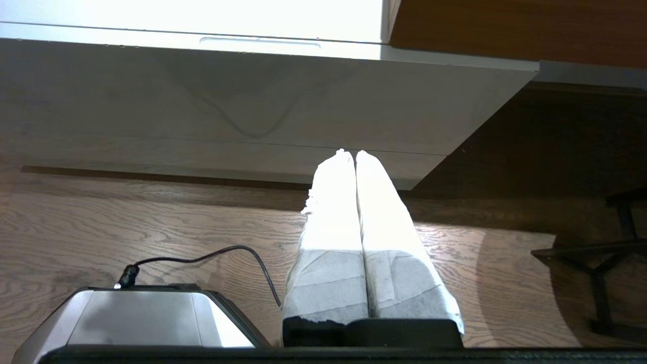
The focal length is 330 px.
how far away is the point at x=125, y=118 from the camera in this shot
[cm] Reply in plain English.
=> The camera sees the point at x=125, y=118 at a depth of 48.0 centimeters.
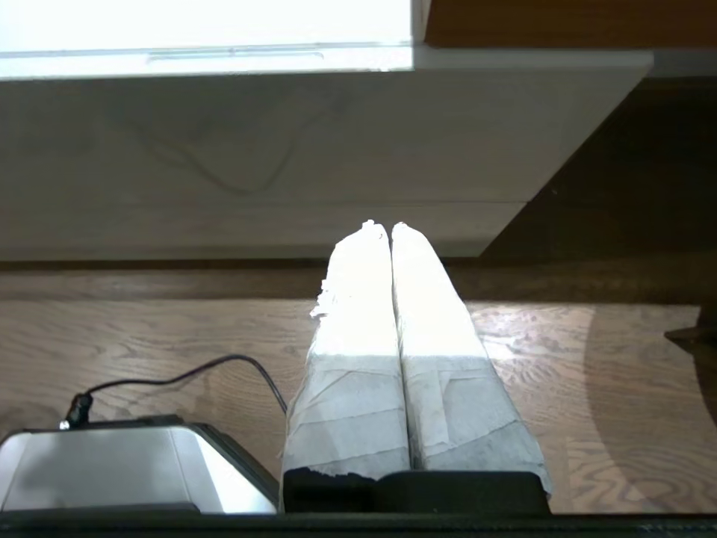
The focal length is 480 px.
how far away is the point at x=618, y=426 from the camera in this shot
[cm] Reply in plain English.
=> The camera sees the point at x=618, y=426 at a depth of 80.9 centimeters.
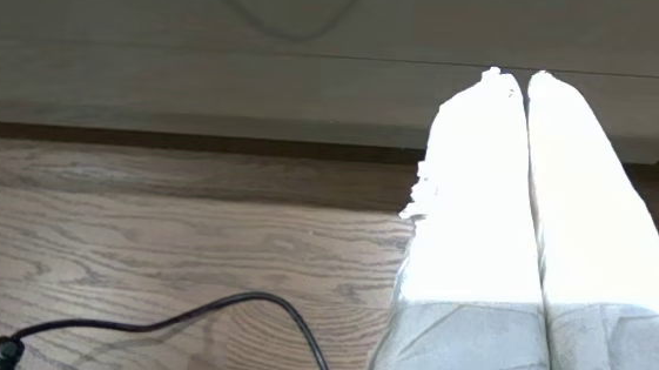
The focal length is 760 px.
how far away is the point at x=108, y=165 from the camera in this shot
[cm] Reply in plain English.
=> The camera sees the point at x=108, y=165 at a depth of 93.4 centimeters.
